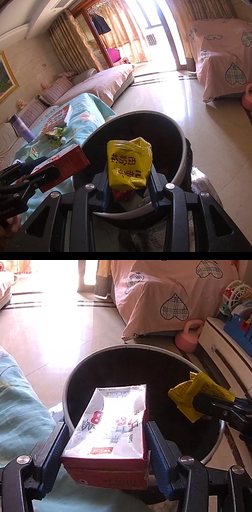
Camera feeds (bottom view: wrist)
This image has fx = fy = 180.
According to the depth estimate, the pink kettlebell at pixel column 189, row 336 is one hundred twenty-one centimetres from the camera.
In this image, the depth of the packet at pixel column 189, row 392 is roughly eighteen centimetres.
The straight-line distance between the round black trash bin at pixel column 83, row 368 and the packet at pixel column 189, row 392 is fourteen centimetres.
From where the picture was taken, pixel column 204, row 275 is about ninety-six centimetres away.
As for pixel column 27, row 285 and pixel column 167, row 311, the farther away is pixel column 27, row 285.
